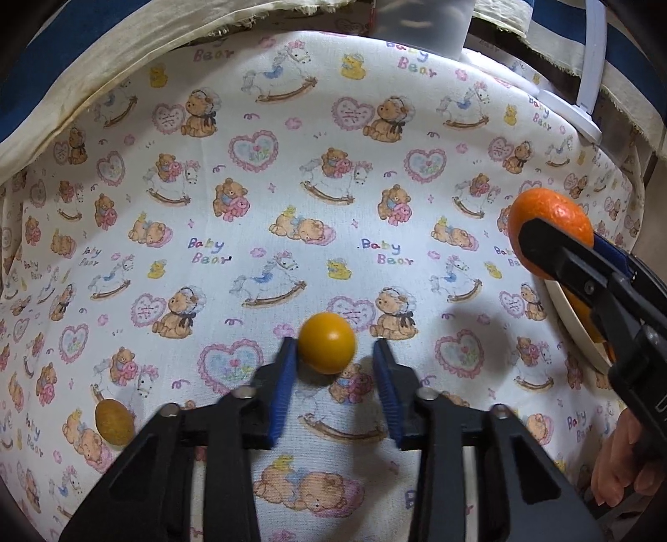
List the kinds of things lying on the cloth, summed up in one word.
fruit

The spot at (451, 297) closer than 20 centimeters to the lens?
Yep.

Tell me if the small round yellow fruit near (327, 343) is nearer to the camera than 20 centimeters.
Yep.

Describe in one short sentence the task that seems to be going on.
Grippers seem to be picking up small round fruit-like items from a patterned cloth.

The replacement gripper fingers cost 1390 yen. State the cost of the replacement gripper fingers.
1390 yen

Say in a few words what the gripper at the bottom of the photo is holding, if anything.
nothing clearly, its jaws are open

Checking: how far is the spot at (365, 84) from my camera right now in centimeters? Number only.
12.9

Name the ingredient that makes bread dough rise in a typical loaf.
yeast

